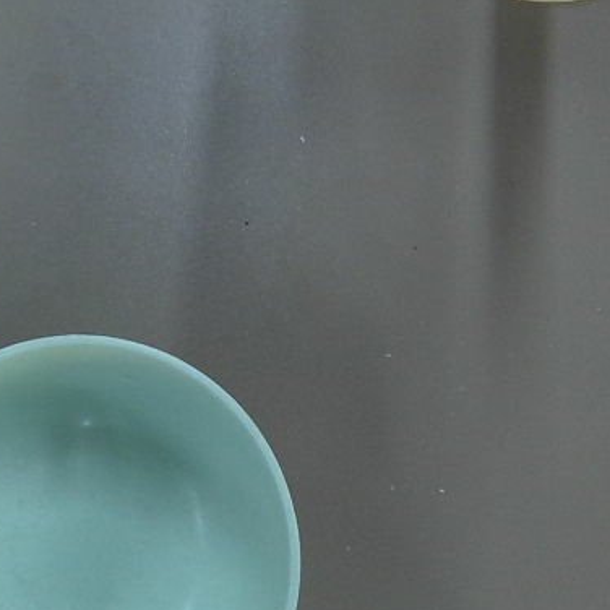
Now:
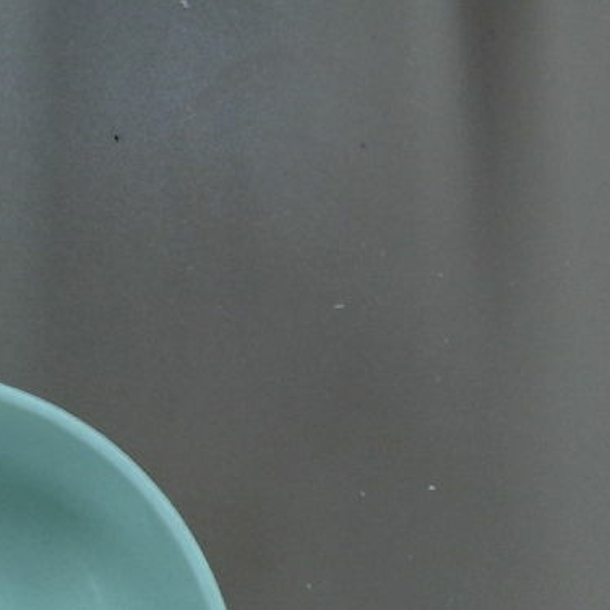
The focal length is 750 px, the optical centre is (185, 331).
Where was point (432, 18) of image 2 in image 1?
[473, 171]
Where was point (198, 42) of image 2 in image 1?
[309, 167]
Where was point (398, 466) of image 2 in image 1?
[414, 474]
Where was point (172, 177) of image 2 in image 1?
[280, 253]
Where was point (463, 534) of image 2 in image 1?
[456, 531]
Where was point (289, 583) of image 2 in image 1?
[327, 544]
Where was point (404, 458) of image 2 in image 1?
[420, 469]
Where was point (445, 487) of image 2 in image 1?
[447, 495]
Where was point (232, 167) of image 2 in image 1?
[322, 252]
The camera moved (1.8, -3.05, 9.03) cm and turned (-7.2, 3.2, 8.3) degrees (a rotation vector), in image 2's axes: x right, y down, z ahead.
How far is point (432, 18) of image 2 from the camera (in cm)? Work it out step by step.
In image 1: (473, 171)
Lens distortion: small
With the camera's turn undone = (473, 171) rotated by (7.2, -3.2, -8.3) degrees = (403, 35)
Shift in x = 403 - 432 = -29 px
Pixels from centre = 403 - 185 = 218 px
Depth = (focal length · move right - pixels from centre · move ahead) / shift = (750 · 1.8 - 218 · 9.03) / (-29) = (1350 - 1968.54) / (-29) = -618.54 / (-29) = 21.3 cm
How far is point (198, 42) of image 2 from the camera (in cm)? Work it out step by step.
In image 1: (309, 167)
Lens distortion: small
With the camera's turn undone = (309, 167) rotated by (7.2, -3.2, -8.3) degrees = (238, 53)
Shift in x = 238 - 198 = 40 px
Pixels from centre = 238 - 185 = 53 px
Depth = (focal length · move right - pixels from centre · move ahead) / shift = (750 · 1.8 - 53 · 9.03) / 40 = (1350 - 478.59) / 40 = 871.41 / 40 = 21.8 cm
